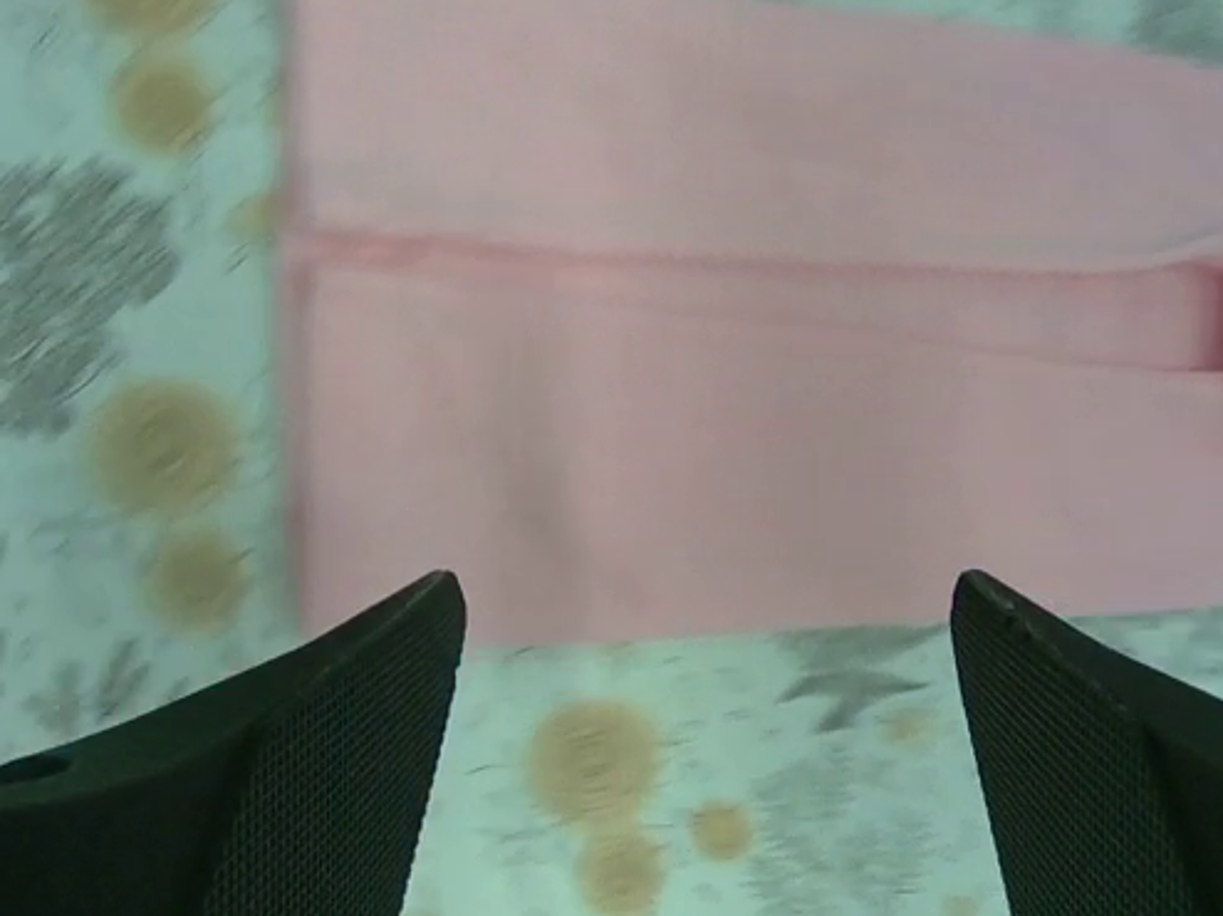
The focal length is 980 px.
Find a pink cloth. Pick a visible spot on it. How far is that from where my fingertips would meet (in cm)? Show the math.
Where the fingertips would meet: at (704, 594), depth ~ 14.9 cm
Pink cloth: at (716, 310), depth ~ 35.2 cm
Forward = object depth - fingertip depth = 35.2 - 14.9 = 20.3 cm
Right of the fingertips ~ 0.2 cm
Down from the fingertips ~ -7.6 cm
Distance = sqrt(forward**2 + right**2 + down**2) = sqrt(20.3**2 + 0.2**2 + (-7.6)**2) = 21.7 cm
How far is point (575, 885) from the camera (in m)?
0.334
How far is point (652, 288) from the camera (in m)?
0.345
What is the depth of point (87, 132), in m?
0.290
